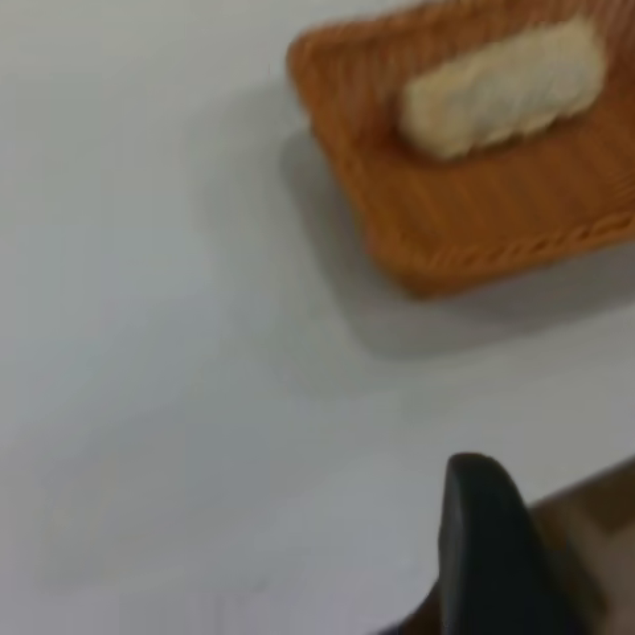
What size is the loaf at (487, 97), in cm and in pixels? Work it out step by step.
True span ≈ 14.0 cm
Endpoints: (402, 130), (603, 54)
Apparent span = √((603 - 402)² + (130 - 54)²) = 215 px
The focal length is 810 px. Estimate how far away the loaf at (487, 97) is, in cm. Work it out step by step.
Distance = focal length × true span / apparent span = 810 × 14.0 / 215 = 52.7 cm
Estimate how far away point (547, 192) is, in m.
0.53
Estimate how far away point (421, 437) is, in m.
0.47
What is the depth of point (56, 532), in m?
0.45
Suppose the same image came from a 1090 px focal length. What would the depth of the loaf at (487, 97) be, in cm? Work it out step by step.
Distance = focal length × true span / apparent span = 1090 × 14.0 / 215 = 71.0 cm
